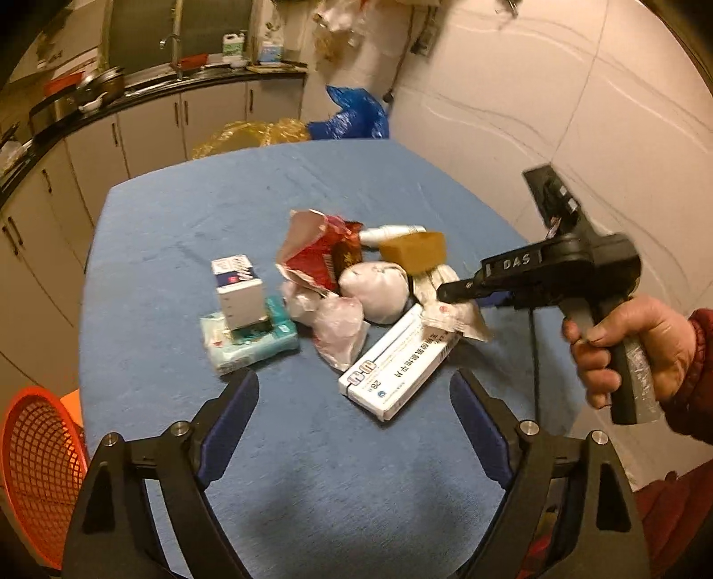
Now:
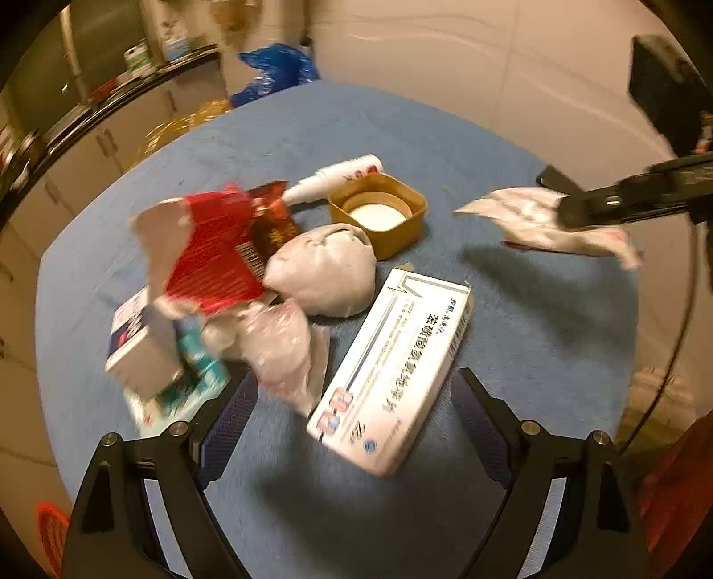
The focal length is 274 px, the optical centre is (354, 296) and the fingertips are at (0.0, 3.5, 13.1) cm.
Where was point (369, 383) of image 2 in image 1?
[387, 361]
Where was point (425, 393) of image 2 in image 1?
[421, 372]
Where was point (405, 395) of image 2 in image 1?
[409, 371]
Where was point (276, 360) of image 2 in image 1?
[341, 327]
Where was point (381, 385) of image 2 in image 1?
[395, 362]
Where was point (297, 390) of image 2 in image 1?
[342, 352]
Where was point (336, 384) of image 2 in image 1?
[366, 357]
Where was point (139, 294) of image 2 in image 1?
[237, 257]
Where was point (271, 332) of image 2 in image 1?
[342, 311]
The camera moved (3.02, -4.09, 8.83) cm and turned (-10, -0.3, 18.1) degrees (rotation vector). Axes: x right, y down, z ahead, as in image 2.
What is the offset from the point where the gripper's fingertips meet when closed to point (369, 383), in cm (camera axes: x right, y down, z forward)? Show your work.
Same point in image 1: (387, 361)
Lens distortion: small
Corrected for the turn = (387, 361) rotated by (10, 0.3, -18.1) degrees = (398, 300)
Shift in y = 300 − 383 = -83 px
Pixels from centre = 300 − 296 = 4 px
Depth = (focal length × move down − pixels from centre × move ahead) / shift = (274 × (-4.09) − 4 × 8.83) / (-83) = (-1120.66 − 35.32) / (-83) = -1155.98 / (-83) = 13.9 cm
Right of the camera ≈ 0.8 cm
Down from the camera ≈ 4.6 cm
Offset = (right, down, depth) − fingertips = (0.8, 4.6, 13.9) − (0.0, 3.5, 13.1) = (0.8, 1.1, 0.8) cm
Would the fingertips close on that exact spot? maybe
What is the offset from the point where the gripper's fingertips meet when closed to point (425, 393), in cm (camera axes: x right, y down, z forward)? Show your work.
Same point in image 1: (421, 372)
Lens distortion: small
Corrected for the turn = (421, 372) rotated by (10, 0.3, -18.1) degrees = (433, 299)
Shift in y = 299 − 393 = -94 px
Pixels from centre = 299 − 296 = 3 px
Depth = (focal length × move down − pixels from centre × move ahead) / shift = (274 × (-4.09) − 3 × 8.83) / (-94) = (-1120.66 − 26.49) / (-94) = -1147.15 / (-94) = 12.2 cm
Right of the camera ≈ 3.4 cm
Down from the camera ≈ 4.6 cm
Offset = (right, down, depth) − fingertips = (3.4, 4.6, 12.2) − (0.0, 3.5, 13.1) = (3.4, 1.1, -0.9) cm
Would the fingertips close on that exact spot? maybe
